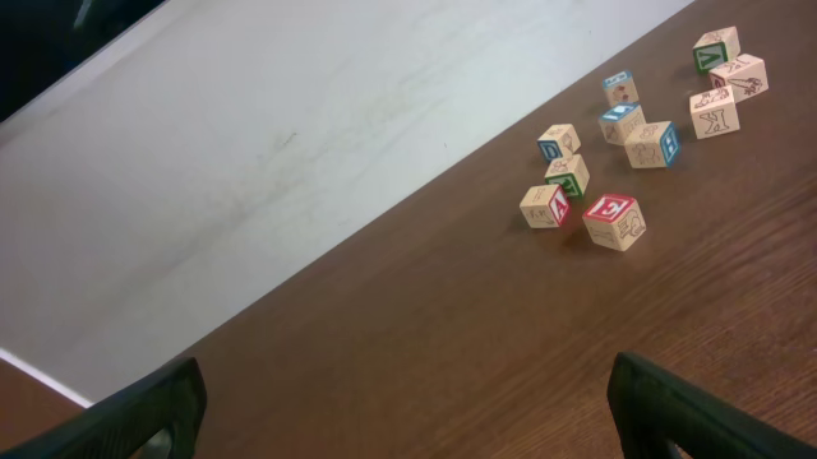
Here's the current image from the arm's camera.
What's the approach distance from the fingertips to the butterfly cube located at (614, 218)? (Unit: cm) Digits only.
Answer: 21.2
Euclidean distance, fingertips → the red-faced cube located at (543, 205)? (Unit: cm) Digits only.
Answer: 31.1
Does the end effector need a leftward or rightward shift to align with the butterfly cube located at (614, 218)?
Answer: right
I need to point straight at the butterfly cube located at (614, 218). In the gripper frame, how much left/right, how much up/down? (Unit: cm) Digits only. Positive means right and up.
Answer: (15.4, -5.6)
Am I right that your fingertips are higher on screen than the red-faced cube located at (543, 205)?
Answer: no
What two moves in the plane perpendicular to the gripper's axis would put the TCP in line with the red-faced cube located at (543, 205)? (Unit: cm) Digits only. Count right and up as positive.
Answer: (12.1, -7.3)
